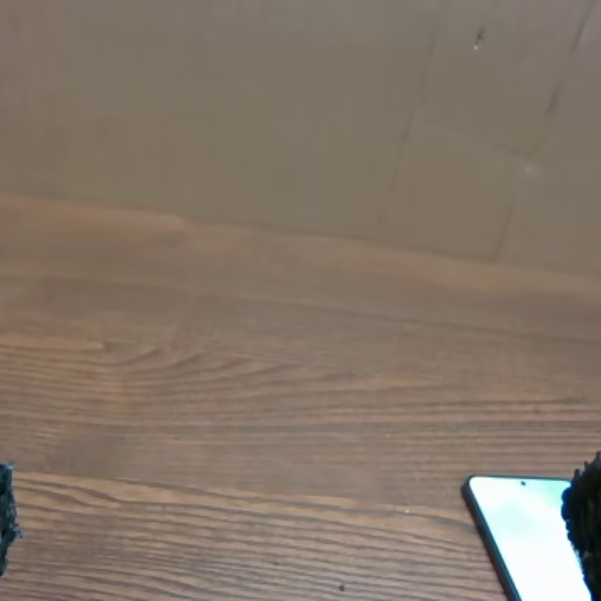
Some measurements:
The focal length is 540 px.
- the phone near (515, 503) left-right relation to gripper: Right.
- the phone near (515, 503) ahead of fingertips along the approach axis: 0.159m.
